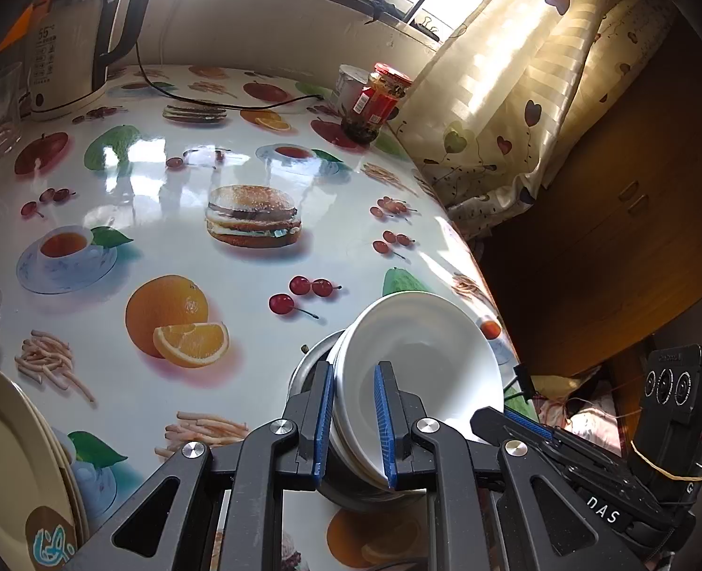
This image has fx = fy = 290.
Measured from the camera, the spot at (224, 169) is 27 centimeters away.
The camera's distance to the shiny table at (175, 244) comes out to 21 centimeters.
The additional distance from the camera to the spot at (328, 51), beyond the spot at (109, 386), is 34 centimeters.
